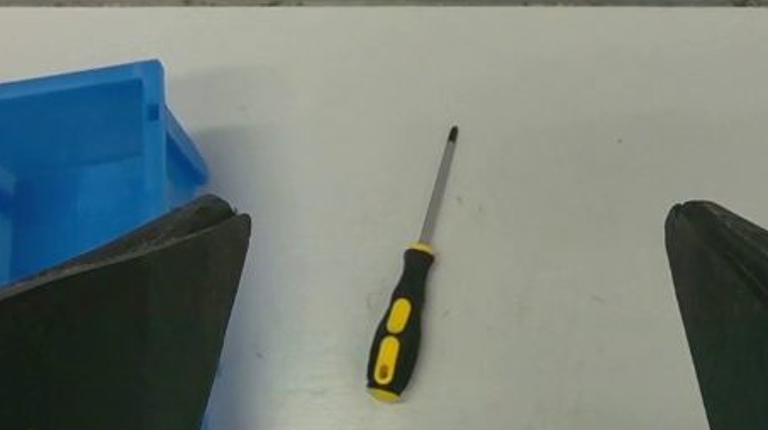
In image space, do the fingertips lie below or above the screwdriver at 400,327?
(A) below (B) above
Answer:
(B) above
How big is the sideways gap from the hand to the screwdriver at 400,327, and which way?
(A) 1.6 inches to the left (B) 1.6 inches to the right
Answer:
(A) 1.6 inches to the left
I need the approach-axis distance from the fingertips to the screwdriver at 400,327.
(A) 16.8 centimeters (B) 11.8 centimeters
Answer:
(B) 11.8 centimeters
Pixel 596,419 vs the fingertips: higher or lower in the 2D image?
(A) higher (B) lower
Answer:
(B) lower
